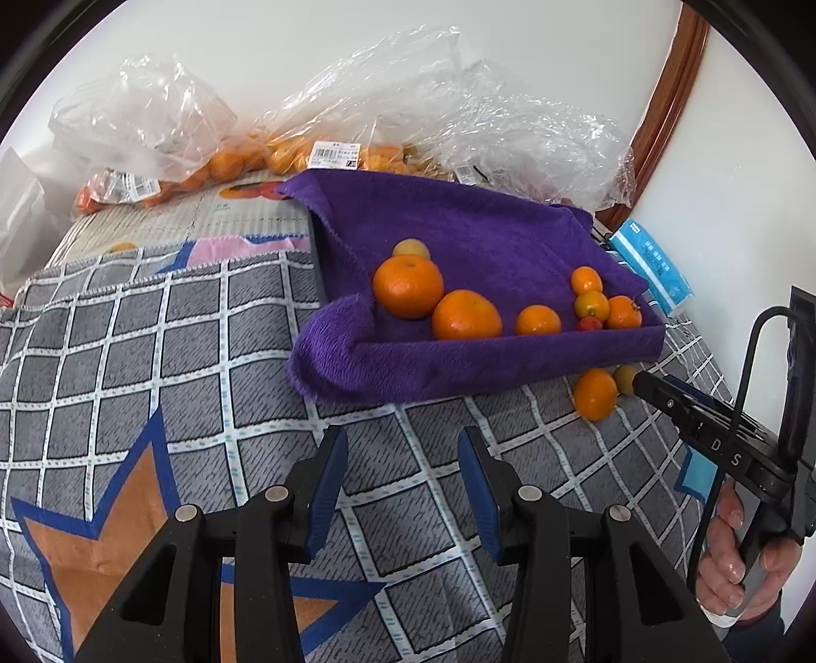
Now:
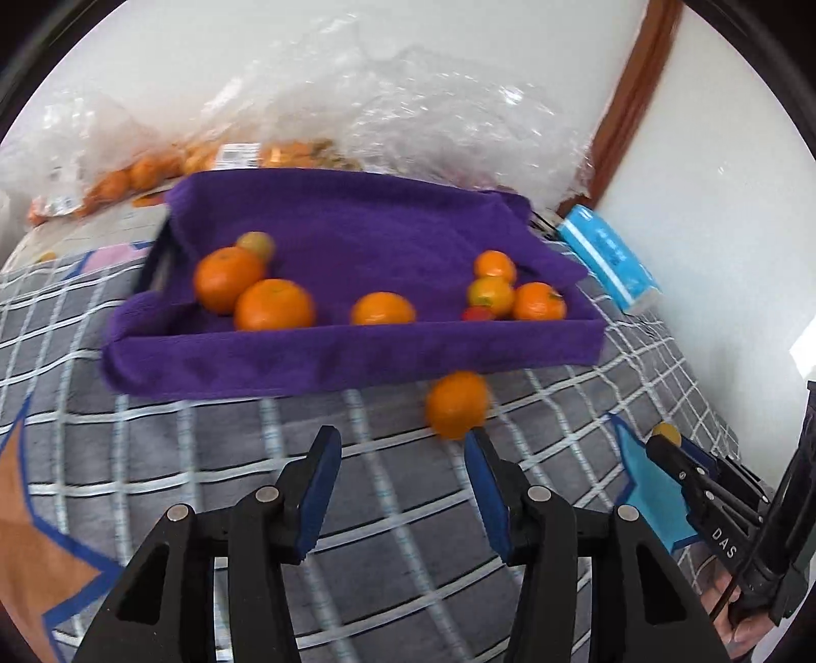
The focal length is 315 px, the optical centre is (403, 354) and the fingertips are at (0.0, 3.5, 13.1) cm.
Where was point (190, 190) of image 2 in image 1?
[318, 188]
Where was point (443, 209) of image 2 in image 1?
[530, 222]
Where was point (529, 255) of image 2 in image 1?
[602, 268]
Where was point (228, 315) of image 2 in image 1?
[415, 320]
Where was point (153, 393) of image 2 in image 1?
[366, 399]
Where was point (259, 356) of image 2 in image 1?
[481, 360]
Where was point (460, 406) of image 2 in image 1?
[600, 396]
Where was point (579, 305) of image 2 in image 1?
[646, 314]
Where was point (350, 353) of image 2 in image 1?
[536, 357]
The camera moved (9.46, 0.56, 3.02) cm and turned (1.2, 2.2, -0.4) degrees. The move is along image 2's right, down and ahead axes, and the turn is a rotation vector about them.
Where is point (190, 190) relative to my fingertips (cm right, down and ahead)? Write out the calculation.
Same point in image 1: (318, 188)
Lens distortion: too large to triangulate
Depth ≈ 18.2 cm
Right of the camera ≈ -17.0 cm
Down from the camera ≈ -13.1 cm
From the fingertips = (right, down, depth) - fingertips = (-17.0, -13.1, 18.2) - (0.0, 3.5, 13.1) = (-17.0, -16.6, 5.1) cm
Would the fingertips close on that exact spot? no
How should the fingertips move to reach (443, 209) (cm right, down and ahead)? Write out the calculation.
Same point in image 1: (530, 222)
Lens distortion: too large to triangulate
Depth ≈ 31.0 cm
Right of the camera ≈ 4.4 cm
Down from the camera ≈ -15.6 cm
From the fingertips = (right, down, depth) - fingertips = (4.4, -15.6, 31.0) - (0.0, 3.5, 13.1) = (4.4, -19.1, 17.9) cm
Would the fingertips close on that exact spot? no
